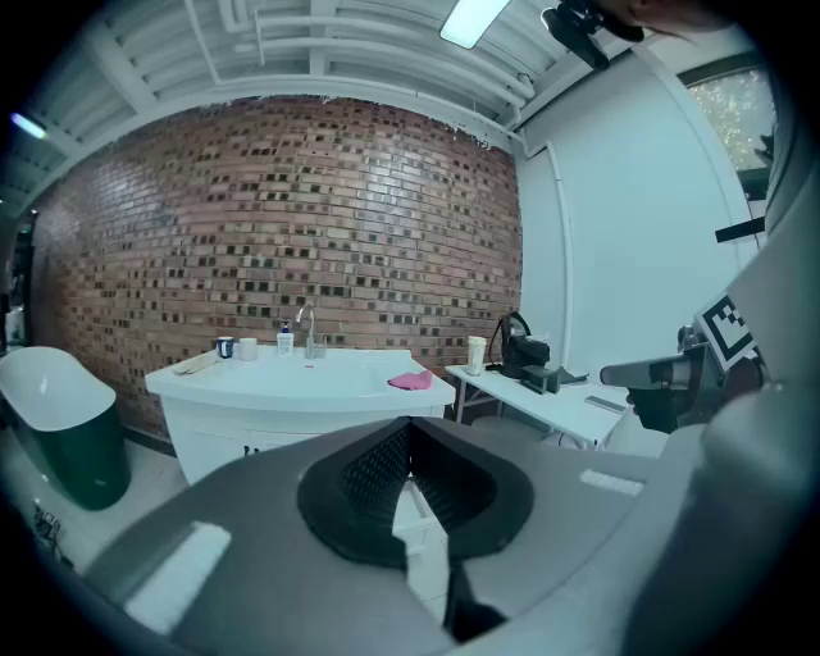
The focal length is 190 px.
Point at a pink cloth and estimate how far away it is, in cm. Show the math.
Position in the image: (410, 381)
Edge pixels: (388, 379), (432, 379)
Size in pixels = 432 - 388 = 44 px
True size ~ 15.8 cm
Distance = focal length * true size / size in pixels = 190 * 15.8 / 44 = 68.2 cm
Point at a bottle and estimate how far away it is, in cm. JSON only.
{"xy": [285, 342], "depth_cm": 79.1}
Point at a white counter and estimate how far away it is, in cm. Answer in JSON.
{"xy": [296, 381], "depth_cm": 56.8}
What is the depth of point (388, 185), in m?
0.961
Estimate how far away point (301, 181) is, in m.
0.804
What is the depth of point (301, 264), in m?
0.856
